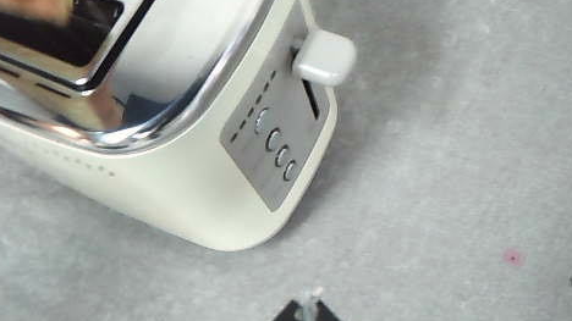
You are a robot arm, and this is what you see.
Give the depth of the button @ (324,59) relative to the camera. I need it in inches. Say it as you would aloud.
Answer: Eleven inches
To pick up the button @ (324,59), how wide is it across in inches? Say it as you would aloud.
Answer: One inch
